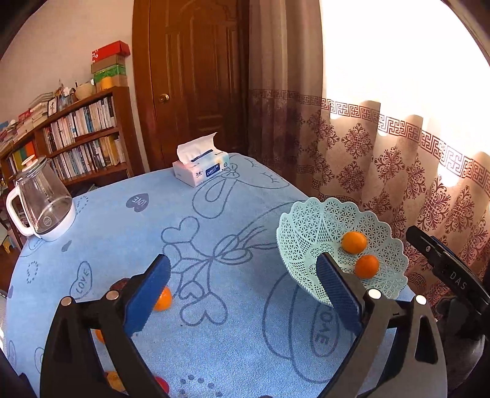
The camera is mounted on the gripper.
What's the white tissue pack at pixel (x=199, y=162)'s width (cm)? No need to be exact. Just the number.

13

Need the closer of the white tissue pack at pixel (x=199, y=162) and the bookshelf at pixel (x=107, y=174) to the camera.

white tissue pack

